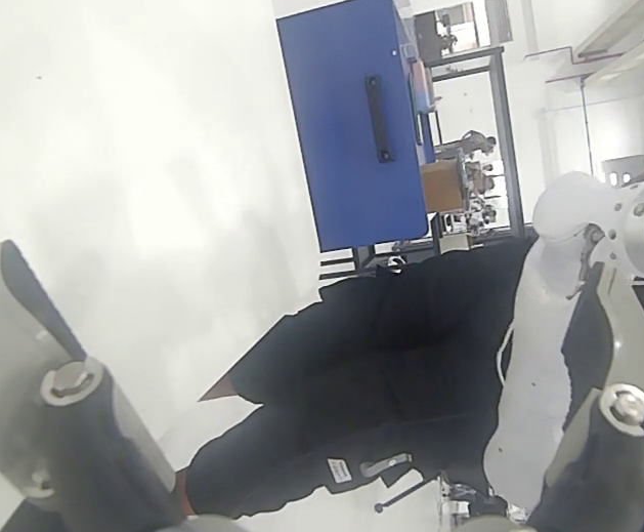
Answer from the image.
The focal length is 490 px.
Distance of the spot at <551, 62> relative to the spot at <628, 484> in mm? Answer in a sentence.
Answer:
Taking depth into account, the spot at <628, 484> and the spot at <551, 62> are 7994 mm apart.
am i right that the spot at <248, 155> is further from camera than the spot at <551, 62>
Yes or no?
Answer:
no
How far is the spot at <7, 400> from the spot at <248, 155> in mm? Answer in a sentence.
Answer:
The direct distance between the spot at <7, 400> and the spot at <248, 155> works out to 469 mm.
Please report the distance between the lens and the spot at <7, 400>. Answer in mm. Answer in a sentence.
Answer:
Relative to the camera, the spot at <7, 400> sits at a depth of 80 mm.
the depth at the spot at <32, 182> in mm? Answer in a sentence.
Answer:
In camera coordinates, the spot at <32, 182> has a depth of 260 mm.
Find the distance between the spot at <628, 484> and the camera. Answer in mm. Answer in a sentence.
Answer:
The distance from the camera to the spot at <628, 484> is 71 mm.
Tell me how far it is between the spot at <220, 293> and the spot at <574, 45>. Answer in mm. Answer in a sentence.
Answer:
The 3D distance between the spot at <220, 293> and the spot at <574, 45> comes to 7887 mm.
